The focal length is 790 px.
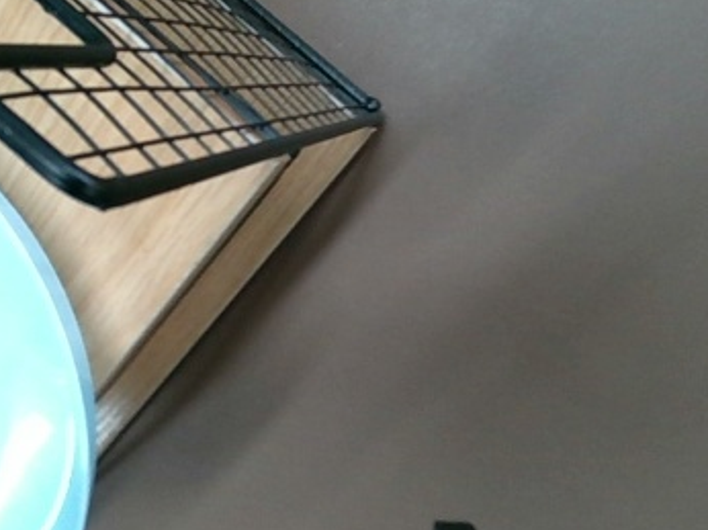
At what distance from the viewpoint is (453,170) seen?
34.6cm

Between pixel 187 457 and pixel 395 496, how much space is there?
0.357 ft

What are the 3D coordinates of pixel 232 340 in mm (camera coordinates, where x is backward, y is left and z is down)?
(-387, 60, 37)

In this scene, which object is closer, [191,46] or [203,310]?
[191,46]

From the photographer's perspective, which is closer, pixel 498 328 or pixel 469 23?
pixel 469 23

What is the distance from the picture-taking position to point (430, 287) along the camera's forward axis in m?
0.36

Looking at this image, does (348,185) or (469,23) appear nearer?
(469,23)

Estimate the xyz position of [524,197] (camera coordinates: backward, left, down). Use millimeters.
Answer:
(-343, -71, -29)

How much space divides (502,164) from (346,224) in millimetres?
72

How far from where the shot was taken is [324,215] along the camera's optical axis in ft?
1.19

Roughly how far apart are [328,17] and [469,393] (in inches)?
7.04

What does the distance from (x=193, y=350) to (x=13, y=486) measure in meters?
0.18

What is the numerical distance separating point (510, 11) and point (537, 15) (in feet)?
0.03

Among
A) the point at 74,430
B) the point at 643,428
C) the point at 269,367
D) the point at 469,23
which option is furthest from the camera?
the point at 269,367

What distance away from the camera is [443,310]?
14.23 inches

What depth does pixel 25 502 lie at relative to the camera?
21.7 cm

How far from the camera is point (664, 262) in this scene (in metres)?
0.34

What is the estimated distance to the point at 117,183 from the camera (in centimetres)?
11.4

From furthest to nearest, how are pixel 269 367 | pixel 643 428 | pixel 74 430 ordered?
1. pixel 269 367
2. pixel 643 428
3. pixel 74 430

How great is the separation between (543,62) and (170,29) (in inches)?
6.90

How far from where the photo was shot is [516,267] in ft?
1.15

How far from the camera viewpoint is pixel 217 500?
0.41 m

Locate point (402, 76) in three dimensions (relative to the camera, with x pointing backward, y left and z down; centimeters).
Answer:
(-34.1, -2.0, -8.0)
